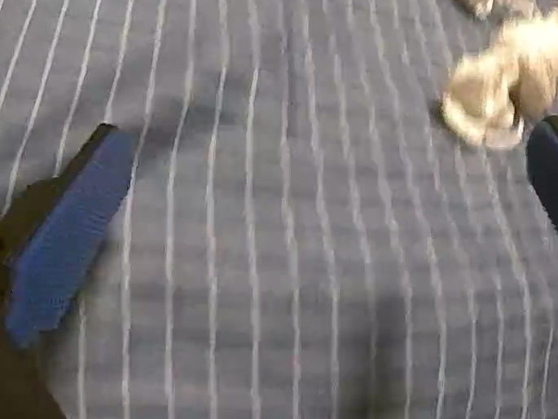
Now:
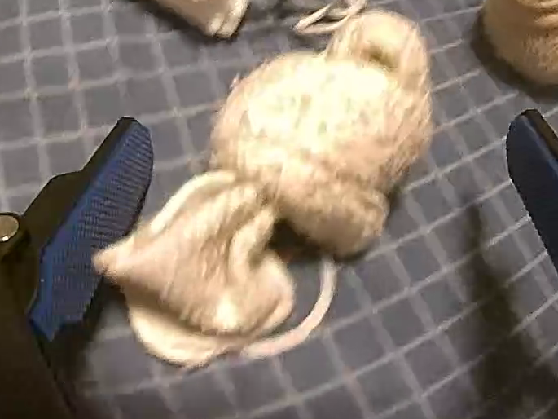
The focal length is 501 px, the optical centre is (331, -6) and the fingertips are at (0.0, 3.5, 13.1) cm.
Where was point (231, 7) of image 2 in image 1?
[487, 4]
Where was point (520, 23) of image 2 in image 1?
out of view
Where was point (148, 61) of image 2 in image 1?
[449, 17]
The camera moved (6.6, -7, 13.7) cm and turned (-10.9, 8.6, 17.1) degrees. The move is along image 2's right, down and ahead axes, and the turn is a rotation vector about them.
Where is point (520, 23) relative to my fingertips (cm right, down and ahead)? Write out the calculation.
In image 1: out of view, so can't triangulate
Depth by eye ≈ 15.6 cm
Right of the camera ≈ 6.2 cm
Down from the camera ≈ 0.9 cm
From the fingertips = (right, down, depth) - fingertips = (6.2, 0.9, 15.6) - (0.0, 3.5, 13.1) = (6.2, -2.6, 2.5) cm
If I closed now, would that point be between the fingertips? no
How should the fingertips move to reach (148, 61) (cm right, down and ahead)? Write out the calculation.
In image 1: (449, 17)
Lens distortion: too large to triangulate
Depth by eye ≈ 12.9 cm
Right of the camera ≈ -5.0 cm
Down from the camera ≈ 1.8 cm
From the fingertips = (right, down, depth) - fingertips = (-5.0, 1.8, 12.9) - (0.0, 3.5, 13.1) = (-5.0, -1.7, -0.2) cm
If I closed now, would that point be between the fingertips? maybe
